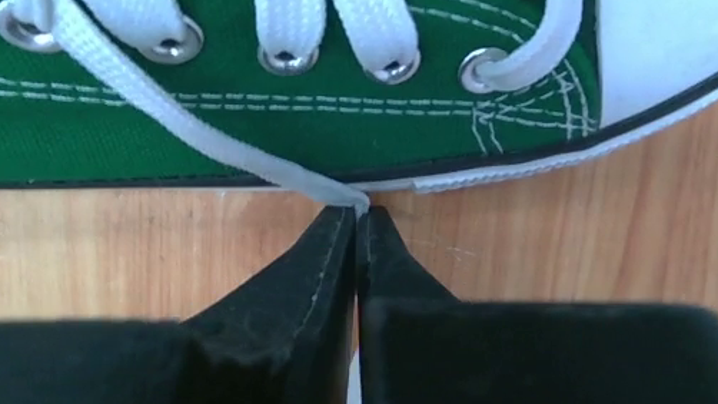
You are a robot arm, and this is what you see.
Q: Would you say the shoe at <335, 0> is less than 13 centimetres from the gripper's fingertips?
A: yes
